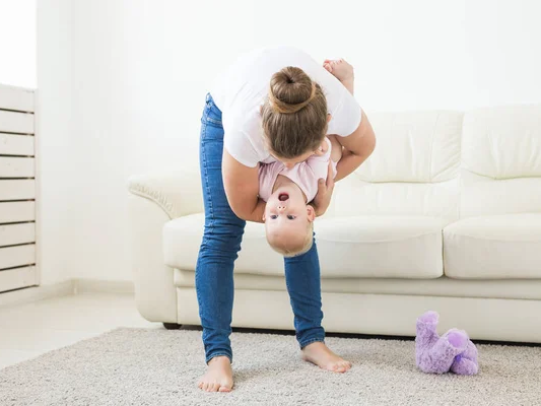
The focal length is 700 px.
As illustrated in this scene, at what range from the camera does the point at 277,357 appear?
6.90 ft

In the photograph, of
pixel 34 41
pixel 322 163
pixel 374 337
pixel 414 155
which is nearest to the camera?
pixel 322 163

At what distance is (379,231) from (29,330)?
140 cm

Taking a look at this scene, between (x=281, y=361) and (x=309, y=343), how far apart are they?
0.35 feet

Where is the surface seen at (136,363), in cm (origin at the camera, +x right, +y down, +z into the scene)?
(-39, 47, 205)

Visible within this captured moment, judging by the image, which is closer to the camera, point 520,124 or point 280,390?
point 280,390

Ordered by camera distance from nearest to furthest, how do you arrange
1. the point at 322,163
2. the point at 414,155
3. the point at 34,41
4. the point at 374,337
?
the point at 322,163 < the point at 374,337 < the point at 414,155 < the point at 34,41

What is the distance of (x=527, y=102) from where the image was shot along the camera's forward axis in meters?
3.00

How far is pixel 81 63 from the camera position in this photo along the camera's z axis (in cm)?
365

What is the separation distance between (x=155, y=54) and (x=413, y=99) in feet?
4.32

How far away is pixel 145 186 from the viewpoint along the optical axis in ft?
8.46

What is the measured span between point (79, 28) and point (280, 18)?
109 centimetres

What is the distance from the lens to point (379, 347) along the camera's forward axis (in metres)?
2.20

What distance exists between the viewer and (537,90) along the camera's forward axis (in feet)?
9.80

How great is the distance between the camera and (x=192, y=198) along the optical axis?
2668 millimetres

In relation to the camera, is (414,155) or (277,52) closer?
(277,52)

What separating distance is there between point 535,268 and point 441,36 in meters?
1.37

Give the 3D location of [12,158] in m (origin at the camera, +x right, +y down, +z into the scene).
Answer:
(-1.19, -0.20, 3.22)

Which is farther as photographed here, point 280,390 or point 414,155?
point 414,155

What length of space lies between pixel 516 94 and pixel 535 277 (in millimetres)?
1163

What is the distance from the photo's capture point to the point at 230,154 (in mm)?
1608

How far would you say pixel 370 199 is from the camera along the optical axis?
112 inches

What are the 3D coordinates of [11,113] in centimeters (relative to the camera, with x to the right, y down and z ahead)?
(-120, -42, 322)
